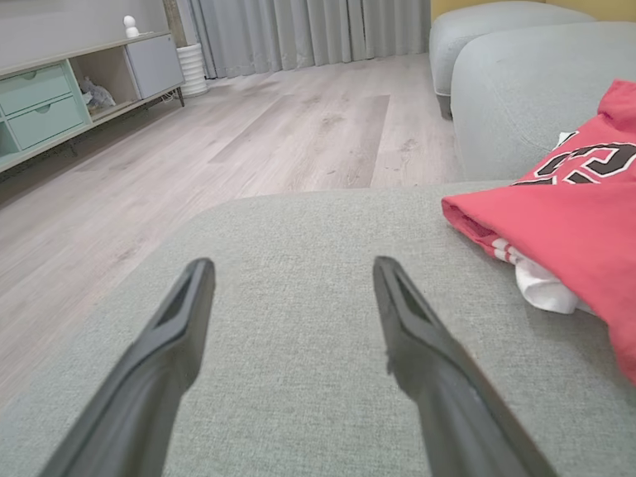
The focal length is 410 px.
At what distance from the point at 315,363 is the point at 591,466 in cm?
13.2

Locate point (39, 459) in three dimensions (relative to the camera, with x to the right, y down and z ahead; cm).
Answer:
(-15.5, 12.4, 21.1)

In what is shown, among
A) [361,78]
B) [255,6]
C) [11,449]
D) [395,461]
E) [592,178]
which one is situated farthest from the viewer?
[255,6]

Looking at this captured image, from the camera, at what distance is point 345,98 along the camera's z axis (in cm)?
232.8

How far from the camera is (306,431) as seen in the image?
197 mm

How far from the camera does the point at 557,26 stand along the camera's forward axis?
1.224 m

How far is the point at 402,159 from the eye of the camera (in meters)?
1.456

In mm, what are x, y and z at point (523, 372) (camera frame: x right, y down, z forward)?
(102, 67, 206)

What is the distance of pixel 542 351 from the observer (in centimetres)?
21.5

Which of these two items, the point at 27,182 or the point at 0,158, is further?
the point at 27,182

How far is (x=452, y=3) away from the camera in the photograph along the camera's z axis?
2422mm

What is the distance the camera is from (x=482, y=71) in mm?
1010

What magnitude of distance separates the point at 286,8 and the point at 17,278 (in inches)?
120.03

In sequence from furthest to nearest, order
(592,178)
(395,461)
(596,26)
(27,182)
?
(27,182) → (596,26) → (592,178) → (395,461)

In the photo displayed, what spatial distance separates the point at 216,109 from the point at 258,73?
1.222 metres

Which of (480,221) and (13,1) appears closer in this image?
(480,221)

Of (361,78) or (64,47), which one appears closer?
(64,47)

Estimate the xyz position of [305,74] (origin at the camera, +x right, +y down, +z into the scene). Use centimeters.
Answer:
(-9.9, -128.3, 315.7)

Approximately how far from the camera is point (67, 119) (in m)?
1.846

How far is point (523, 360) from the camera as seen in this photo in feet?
0.697

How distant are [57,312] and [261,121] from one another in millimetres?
1483

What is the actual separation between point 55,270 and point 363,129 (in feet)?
4.323

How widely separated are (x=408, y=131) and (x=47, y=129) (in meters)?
1.603
